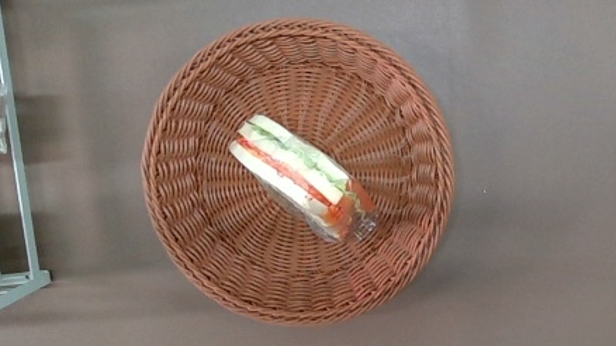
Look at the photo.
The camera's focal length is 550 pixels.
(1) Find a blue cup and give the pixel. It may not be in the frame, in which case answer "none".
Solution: none
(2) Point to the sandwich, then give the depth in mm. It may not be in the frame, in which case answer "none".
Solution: [300, 177], 468 mm
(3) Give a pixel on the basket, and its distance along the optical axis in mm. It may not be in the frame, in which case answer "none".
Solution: [207, 241], 553 mm
